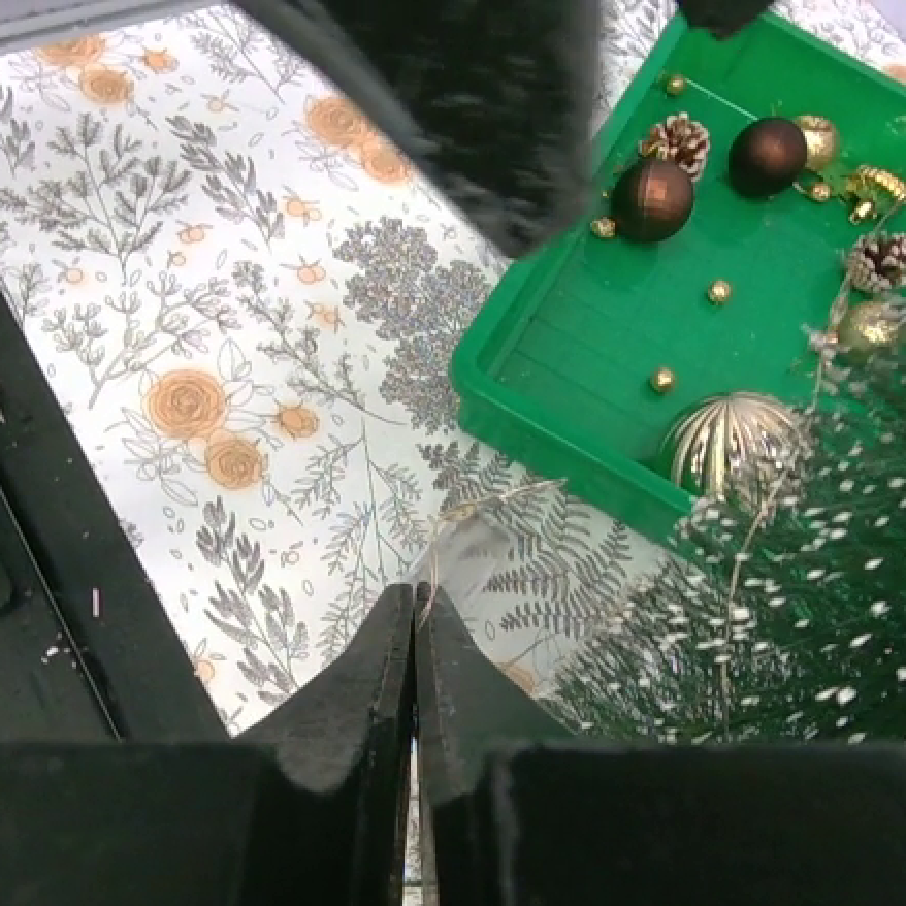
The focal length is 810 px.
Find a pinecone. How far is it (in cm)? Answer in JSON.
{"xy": [880, 259], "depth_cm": 49.6}
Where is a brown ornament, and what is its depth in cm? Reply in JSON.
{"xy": [655, 190], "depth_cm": 46.9}
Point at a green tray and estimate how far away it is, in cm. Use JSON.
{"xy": [556, 362], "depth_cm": 45.7}
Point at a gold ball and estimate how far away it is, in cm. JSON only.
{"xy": [820, 135], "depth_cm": 52.3}
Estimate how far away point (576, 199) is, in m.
0.080
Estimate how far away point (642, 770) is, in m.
0.033
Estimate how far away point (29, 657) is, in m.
0.349
